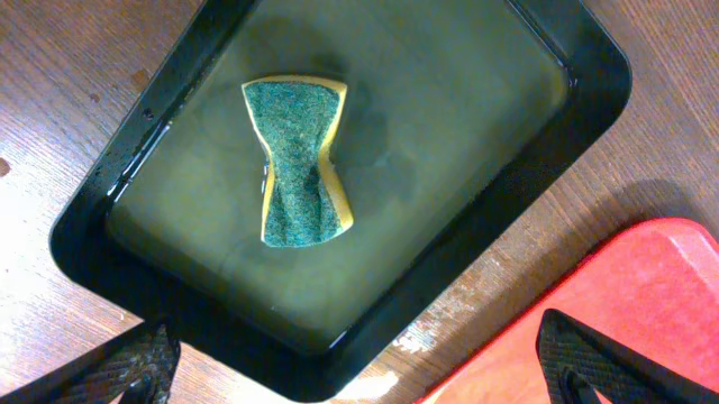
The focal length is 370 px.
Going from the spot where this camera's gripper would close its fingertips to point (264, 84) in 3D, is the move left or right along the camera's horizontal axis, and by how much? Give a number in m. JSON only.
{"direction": "left", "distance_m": 0.046}

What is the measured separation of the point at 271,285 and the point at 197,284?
48 mm

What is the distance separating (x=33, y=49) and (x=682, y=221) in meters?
0.41

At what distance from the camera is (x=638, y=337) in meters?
0.29

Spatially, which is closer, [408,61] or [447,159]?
[408,61]

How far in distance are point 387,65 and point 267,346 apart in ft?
0.65

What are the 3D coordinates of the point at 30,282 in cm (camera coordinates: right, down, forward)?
(-21.3, 5.1, 23.4)

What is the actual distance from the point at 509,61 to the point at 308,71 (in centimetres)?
11.6

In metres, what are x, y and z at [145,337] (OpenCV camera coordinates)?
(-0.048, 0.030, 0.081)

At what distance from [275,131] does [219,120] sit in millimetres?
48

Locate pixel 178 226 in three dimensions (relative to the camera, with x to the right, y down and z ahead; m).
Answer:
(-0.113, 0.014, 0.225)

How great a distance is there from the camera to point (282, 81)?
0.18 m

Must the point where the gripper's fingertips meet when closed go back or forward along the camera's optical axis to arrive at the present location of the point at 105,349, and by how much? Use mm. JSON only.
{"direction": "back", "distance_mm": 23}

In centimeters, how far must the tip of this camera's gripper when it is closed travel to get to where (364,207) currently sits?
14.1

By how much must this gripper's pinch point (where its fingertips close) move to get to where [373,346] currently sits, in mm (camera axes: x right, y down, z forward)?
(9, 57, 135)

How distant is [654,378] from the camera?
6.0cm

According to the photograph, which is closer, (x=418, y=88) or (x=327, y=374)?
(x=418, y=88)

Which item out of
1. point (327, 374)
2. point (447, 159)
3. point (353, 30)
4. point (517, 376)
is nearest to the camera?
point (353, 30)

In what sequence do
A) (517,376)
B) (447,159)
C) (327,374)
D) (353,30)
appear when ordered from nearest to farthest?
(353,30)
(447,159)
(327,374)
(517,376)

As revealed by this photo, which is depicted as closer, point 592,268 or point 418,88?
point 418,88

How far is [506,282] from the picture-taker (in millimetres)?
265

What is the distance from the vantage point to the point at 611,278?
0.887ft

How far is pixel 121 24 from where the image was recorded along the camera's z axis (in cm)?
19.0

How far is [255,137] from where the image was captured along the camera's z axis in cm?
21.3

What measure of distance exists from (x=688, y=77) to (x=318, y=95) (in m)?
0.23

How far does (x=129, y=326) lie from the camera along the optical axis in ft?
0.82

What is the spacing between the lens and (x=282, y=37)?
0.20 meters
